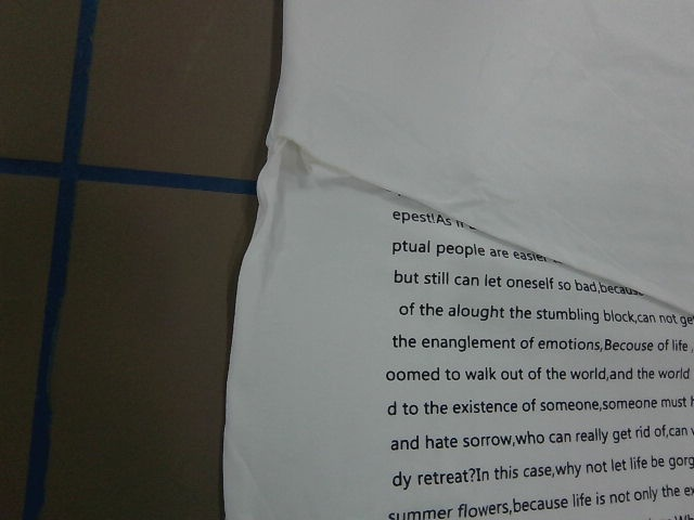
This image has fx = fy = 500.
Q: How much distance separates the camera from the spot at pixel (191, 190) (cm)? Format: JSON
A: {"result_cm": 33.0}
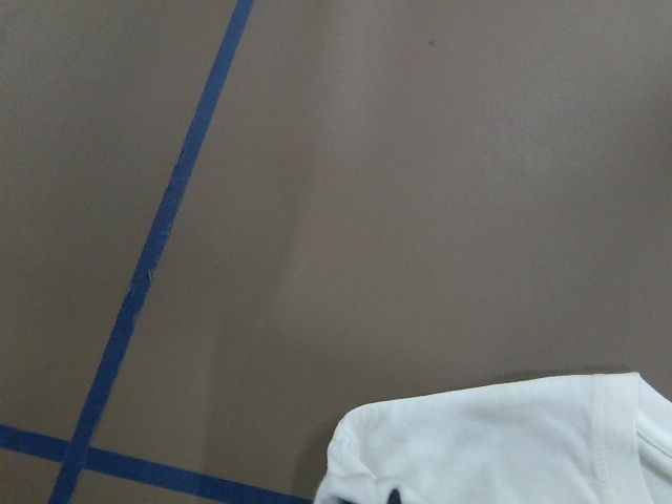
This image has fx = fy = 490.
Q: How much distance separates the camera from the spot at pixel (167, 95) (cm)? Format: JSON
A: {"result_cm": 27.8}
